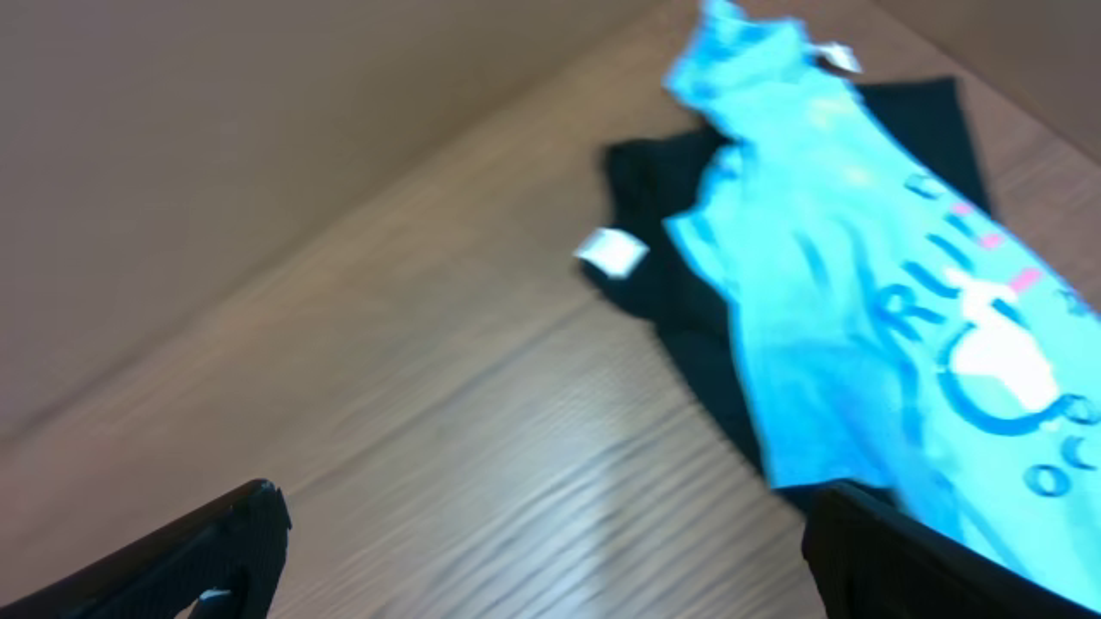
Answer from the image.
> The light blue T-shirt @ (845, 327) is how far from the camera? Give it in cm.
30.3cm.
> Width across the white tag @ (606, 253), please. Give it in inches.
1.4in.
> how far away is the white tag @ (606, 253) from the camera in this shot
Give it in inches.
13.7in.
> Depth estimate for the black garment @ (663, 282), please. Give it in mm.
340mm.
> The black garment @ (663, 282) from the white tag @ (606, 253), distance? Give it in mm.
39mm.
